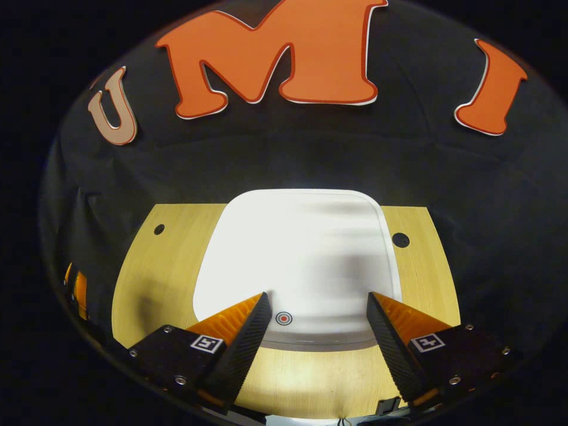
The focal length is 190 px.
<question>Which lies at the greater depth: the point at (358,162) or the point at (416,192)?</question>
<answer>The point at (416,192) is deeper.</answer>
<question>The point at (329,192) — depth?</question>
<answer>The depth is 23.1 cm.</answer>
<question>Tell me the distance from the camera to the point at (451,250).</question>
<answer>Close to 47.6 cm.</answer>
<question>What distance separates the point at (445,203) from the camera?</question>
<answer>Approximately 42.8 cm.</answer>
<question>the point at (446,236) or the point at (217,235) nearer to camera</question>
<answer>It looks like the point at (217,235) is nearer.</answer>
